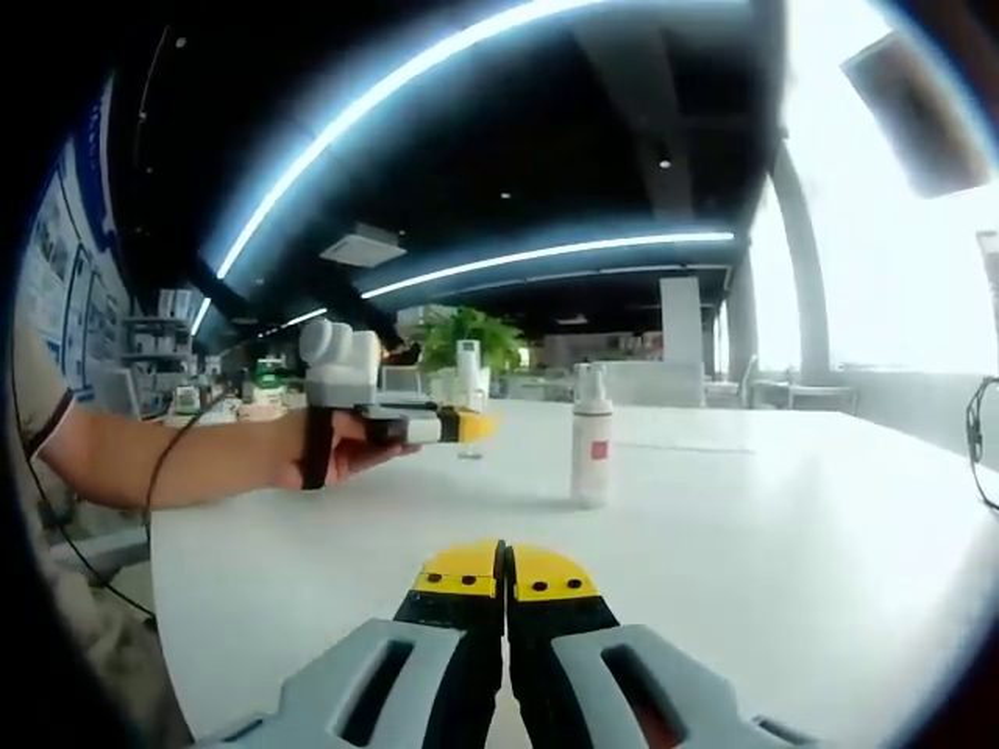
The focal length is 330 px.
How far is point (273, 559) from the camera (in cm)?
14.9
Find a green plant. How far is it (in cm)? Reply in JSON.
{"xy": [501, 342], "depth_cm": 95.0}
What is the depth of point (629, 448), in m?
0.49
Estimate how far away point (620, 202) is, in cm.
276.9
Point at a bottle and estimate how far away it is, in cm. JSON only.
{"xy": [590, 487], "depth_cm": 26.9}
